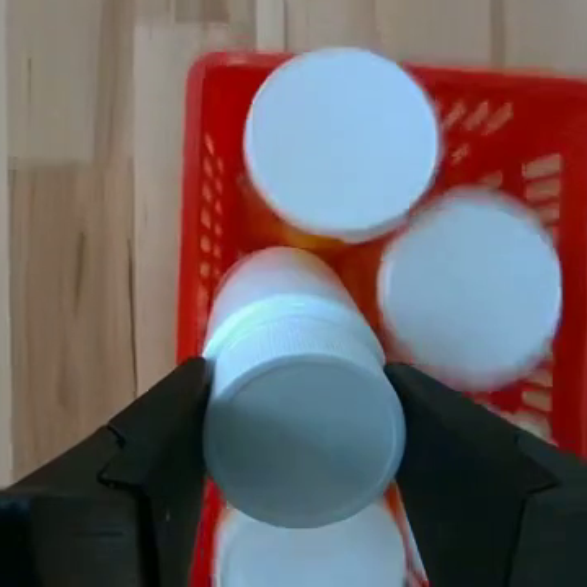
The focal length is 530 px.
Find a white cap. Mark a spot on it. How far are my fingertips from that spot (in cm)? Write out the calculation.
Where the fingertips would meet: at (305, 390), depth: about 11.0 cm
White cap: at (341, 123), depth: about 12.3 cm
Forward = object depth - fingertip depth = 12.3 - 11.0 = 1.3 cm
Right of the fingertips: about 1.0 cm
Down from the fingertips: about -6.0 cm
Total distance = sqrt(forward^2 + right^2 + down^2) = sqrt(1.3^2 + 1.0^2 + (-6.0)^2) = 6.2 cm
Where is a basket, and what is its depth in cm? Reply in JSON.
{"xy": [522, 119], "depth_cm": 15.3}
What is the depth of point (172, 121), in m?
0.188
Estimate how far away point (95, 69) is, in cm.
18.6
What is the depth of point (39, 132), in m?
0.185
